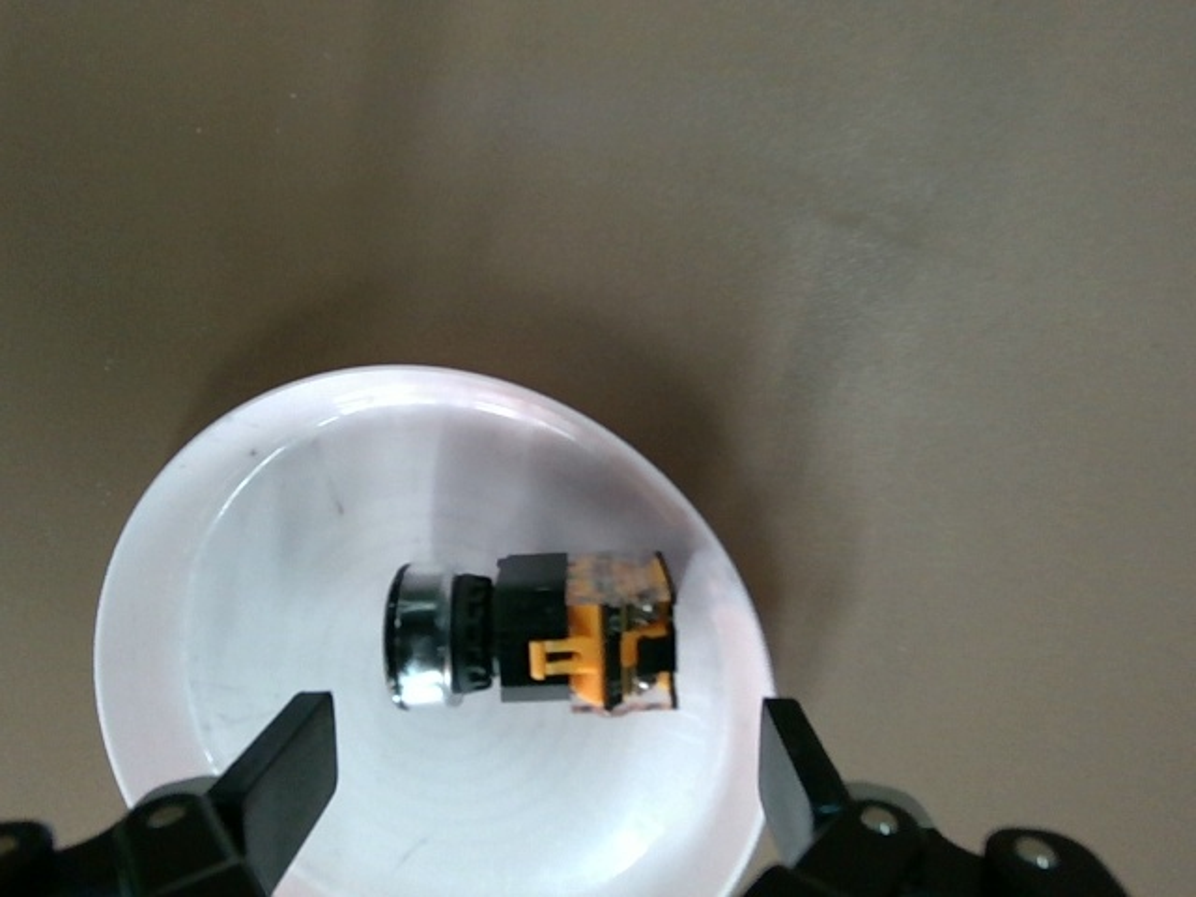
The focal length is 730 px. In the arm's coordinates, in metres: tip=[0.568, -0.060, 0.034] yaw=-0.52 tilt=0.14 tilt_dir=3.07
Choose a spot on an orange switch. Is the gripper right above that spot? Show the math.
Orange switch: pixel (531, 630)
Going straight down, the gripper lands at: (557, 706)
Error right in the picture ~ -0.006 m
Error up in the picture ~ 0.020 m
Picture right, in the arm's axes = (cos(yaw), sin(yaw)) = (cos(-0.52), sin(-0.52)) = (0.868, -0.497)
Picture up, in the arm's axes = (-sin(yaw), cos(yaw)) = (0.497, 0.868)
Move = error right * picture right + error up * picture up = -0.006 * (0.868, -0.497) + 0.020 * (0.497, 0.868) = (0.005, 0.020) m
Goal = tip + move = (0.568, -0.060) + (0.005, 0.020) = (0.573, -0.040) m
Length of the move = sqrt(0.005**2 + 0.020**2) = 0.021 m
Lined up (within 0.02 m)? 0.021 >= 0.02, so no
